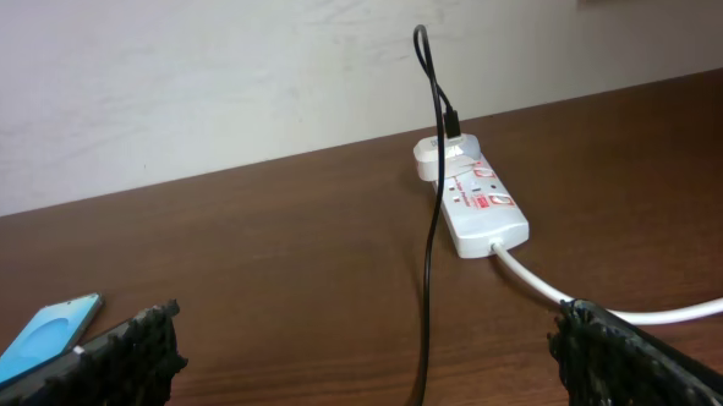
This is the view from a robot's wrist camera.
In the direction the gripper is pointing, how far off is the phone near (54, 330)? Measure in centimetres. 20.6 centimetres more.
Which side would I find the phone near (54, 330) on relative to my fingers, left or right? The phone near (54, 330)? left.
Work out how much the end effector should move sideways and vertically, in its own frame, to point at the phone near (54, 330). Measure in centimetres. Move 29.6 centimetres to the left and 20.8 centimetres down.
